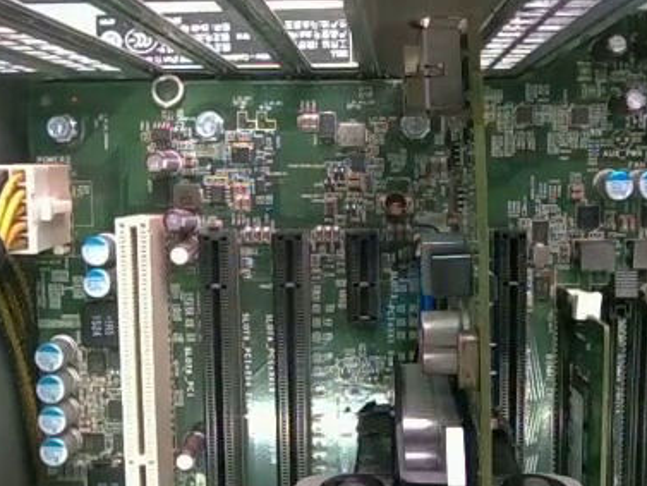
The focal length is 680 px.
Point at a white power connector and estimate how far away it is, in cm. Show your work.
Position in the image: (47, 188)
Endpoints: (27, 163), (32, 254)
Size in the image = √((32 − 27)² + (254 − 163)²) = 91 px
Real size ≈ 2.3 cm
Depth = focal length × real size ÷ size in the image = 680 × 2.3 ÷ 91 = 17.2 cm
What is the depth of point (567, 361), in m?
0.190
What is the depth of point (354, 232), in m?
0.186
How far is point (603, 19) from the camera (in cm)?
11.9
